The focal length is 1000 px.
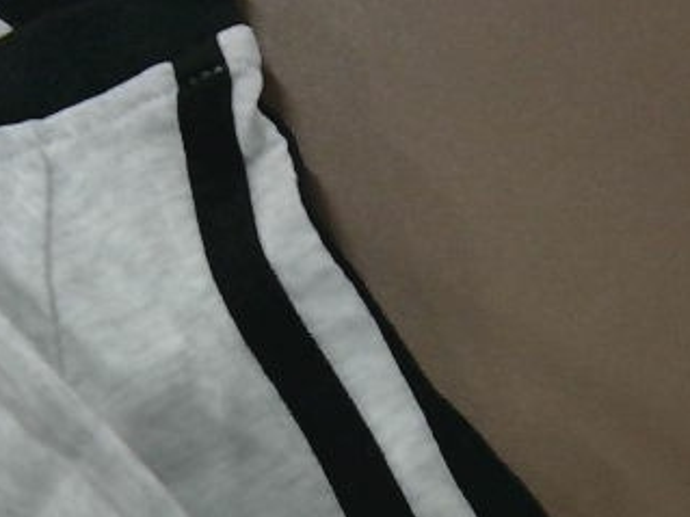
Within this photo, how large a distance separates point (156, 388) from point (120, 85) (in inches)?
2.44

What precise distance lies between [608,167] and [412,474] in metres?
0.07

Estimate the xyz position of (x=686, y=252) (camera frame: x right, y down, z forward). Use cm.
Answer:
(6.3, -0.1, 18.7)

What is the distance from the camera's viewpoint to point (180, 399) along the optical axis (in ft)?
0.62

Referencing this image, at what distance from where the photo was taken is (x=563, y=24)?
199mm

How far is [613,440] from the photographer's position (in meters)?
0.18

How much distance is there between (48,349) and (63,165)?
3.8 centimetres

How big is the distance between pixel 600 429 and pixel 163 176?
96mm

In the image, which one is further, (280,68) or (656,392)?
(280,68)

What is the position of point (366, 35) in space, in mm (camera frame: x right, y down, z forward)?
(4, -45, 204)

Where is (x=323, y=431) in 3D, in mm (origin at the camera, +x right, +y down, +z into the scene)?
(-4, 32, 184)

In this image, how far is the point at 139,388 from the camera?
190 mm

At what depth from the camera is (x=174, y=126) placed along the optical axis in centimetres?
19.9

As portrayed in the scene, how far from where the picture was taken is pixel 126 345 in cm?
19.3

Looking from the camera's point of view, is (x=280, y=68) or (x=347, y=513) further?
(x=280, y=68)

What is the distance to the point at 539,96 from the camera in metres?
0.20

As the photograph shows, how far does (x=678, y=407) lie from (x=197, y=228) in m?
0.10

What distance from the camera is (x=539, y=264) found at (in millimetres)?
190

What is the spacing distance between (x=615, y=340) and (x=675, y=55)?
5.6 cm

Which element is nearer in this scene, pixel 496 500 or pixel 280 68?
pixel 496 500

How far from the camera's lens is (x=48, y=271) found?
19.8 cm
